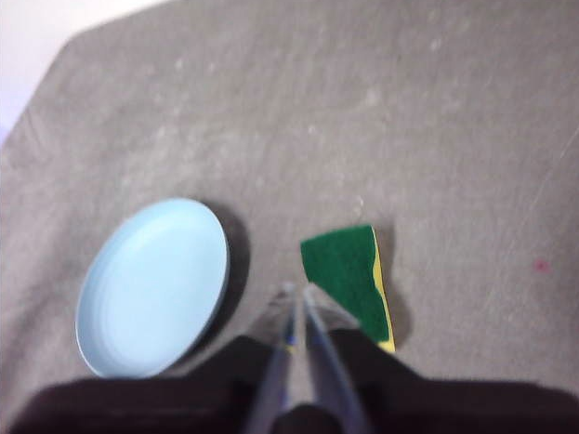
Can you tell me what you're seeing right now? I see a light blue oval plate and a green and yellow sponge on a worn, greyish-brown surface, with my dark gripper blurred at the bottom.
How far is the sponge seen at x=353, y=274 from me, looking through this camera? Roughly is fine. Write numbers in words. Thirty-four centimetres
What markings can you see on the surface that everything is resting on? Pale specks and blotches, plus a small reddish spot
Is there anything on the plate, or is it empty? It's empty
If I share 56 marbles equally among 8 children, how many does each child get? Each child gets 7 marbles.
